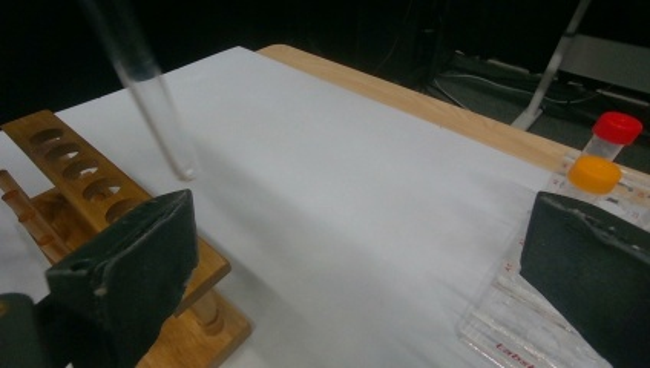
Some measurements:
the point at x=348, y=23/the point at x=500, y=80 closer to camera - the point at x=348, y=23
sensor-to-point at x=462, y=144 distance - 394mm
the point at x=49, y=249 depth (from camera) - 196mm
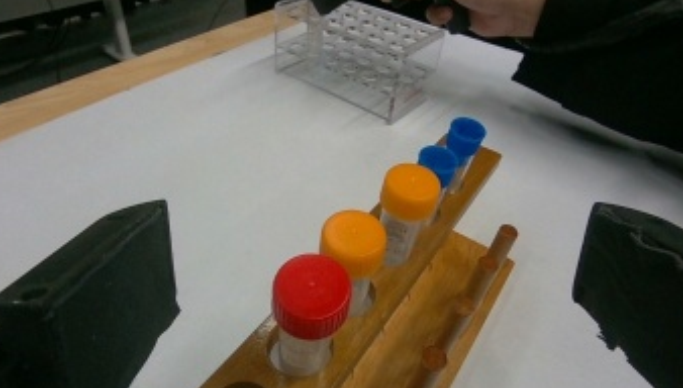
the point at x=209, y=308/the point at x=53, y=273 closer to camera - the point at x=53, y=273
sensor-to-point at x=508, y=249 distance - 228mm
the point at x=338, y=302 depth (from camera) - 112mm
